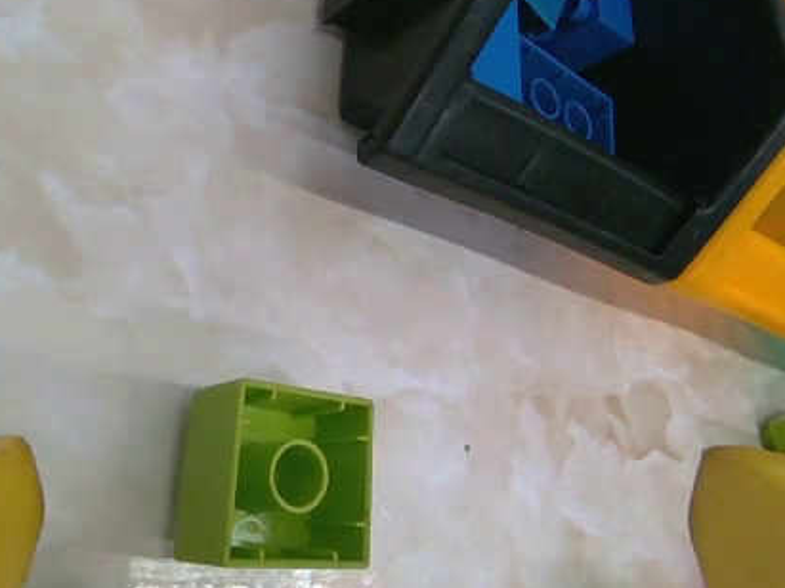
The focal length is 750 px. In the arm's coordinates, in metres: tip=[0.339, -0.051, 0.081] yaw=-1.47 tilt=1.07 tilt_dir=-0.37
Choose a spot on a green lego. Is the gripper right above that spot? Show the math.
Green lego: pixel (277, 466)
Where the gripper would land: (132, 505)
Gap right in the image ~ 0.023 m
Gap up in the image ~ 0.007 m
Image right, in the arm's axes = (cos(yaw), sin(yaw)) = (cos(-1.47), sin(-1.47)) = (0.101, -0.995)
Image up, in the arm's axes = (-sin(yaw), cos(yaw)) = (0.995, 0.101)
Move = gap right * image right + gap up * image up = 0.023 * (0.101, -0.995) + 0.007 * (0.995, 0.101) = (0.009, -0.022) m
New position = tip + move = (0.339, -0.051) + (0.009, -0.022) = (0.348, -0.073) m
Distance to move = sqrt(0.009**2 + (-0.022)**2) = 0.024 m
Lined up (within 0.02 m)? 0.024 >= 0.02, so no
